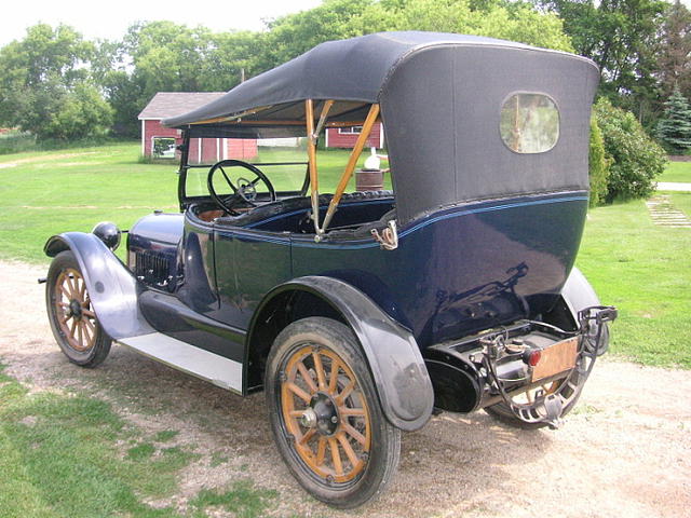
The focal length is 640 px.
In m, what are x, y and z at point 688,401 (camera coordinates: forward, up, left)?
(4.16, -0.93, -2.24)

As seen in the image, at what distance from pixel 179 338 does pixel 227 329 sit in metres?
0.64

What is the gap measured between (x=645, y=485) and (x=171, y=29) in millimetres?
76525

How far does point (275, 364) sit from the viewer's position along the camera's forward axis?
10.4 feet

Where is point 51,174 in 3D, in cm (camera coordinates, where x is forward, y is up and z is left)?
(2698, 359, 1247)

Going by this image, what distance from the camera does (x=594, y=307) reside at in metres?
3.44

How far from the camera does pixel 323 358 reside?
3.11 meters

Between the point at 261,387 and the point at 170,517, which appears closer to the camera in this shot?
the point at 170,517

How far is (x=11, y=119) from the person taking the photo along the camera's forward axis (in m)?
54.3

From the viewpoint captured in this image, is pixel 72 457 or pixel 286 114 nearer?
pixel 72 457

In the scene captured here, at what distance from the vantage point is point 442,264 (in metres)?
2.77

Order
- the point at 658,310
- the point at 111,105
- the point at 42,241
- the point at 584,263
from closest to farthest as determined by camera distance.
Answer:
the point at 658,310
the point at 584,263
the point at 42,241
the point at 111,105

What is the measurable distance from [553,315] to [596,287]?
3764 millimetres

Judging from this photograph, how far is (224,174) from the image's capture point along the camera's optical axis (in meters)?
4.70

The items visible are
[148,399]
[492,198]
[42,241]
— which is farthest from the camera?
[42,241]

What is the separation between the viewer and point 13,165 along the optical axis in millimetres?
33594

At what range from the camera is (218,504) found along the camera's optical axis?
3018mm

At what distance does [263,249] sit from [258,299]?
12.6 inches

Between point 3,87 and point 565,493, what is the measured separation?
64.6 meters

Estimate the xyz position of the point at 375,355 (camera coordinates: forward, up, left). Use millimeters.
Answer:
(2695, -409, -126)

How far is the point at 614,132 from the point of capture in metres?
15.6

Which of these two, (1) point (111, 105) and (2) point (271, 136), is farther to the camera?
(1) point (111, 105)

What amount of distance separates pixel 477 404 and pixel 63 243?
3517 millimetres
